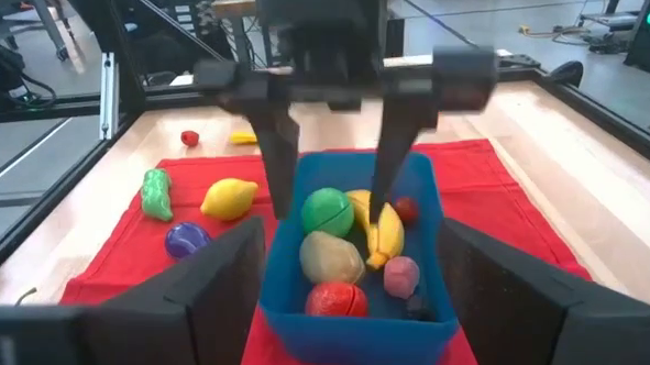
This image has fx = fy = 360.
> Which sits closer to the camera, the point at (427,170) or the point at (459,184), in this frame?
The point at (427,170)
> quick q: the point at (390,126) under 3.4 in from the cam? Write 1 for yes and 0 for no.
0
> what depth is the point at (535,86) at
24.1 in
